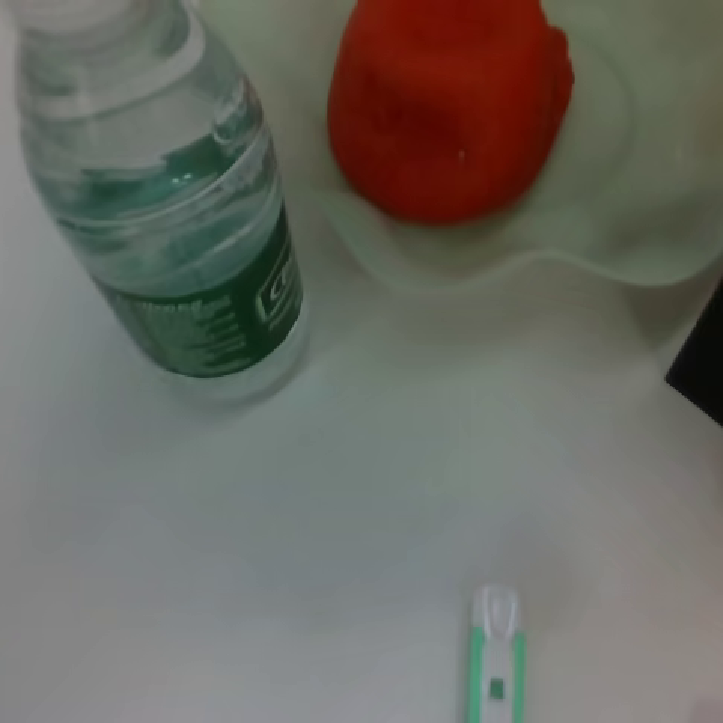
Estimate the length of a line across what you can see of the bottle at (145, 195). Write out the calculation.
Physical size ≈ 5.7 cm
Opposite edges: (52, 215), (276, 168)
Size in the image = √((276 - 52)² + (215 - 168)²) = 229 px
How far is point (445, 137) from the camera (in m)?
0.295
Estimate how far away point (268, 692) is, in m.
0.272
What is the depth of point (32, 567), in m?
0.295
